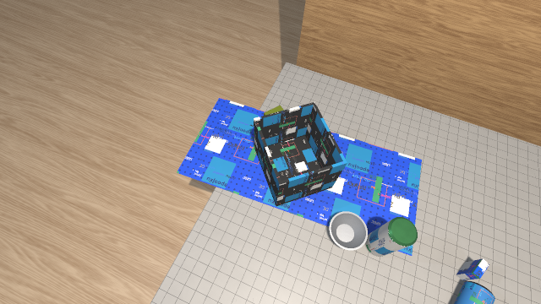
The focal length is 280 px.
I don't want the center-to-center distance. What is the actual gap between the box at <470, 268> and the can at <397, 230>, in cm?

14.5

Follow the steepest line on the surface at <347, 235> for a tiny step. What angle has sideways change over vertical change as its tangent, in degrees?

90

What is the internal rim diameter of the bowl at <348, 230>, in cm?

7.6

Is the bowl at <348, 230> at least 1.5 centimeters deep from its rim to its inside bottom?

Yep

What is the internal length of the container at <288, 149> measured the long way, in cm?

15.1

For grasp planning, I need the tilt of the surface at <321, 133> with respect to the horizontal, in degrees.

90

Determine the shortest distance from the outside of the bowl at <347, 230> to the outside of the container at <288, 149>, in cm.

6.7

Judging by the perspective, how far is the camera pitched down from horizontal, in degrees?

62

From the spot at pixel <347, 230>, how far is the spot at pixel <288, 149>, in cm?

24.5

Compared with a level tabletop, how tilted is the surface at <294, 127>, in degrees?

90

